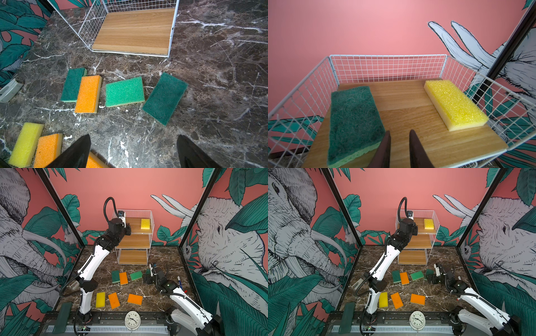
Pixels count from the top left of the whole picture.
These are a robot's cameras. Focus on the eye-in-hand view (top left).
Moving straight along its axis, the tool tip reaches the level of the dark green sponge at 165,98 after 140 millimeters.
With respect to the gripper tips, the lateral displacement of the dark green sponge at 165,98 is 85 millimeters to the right.
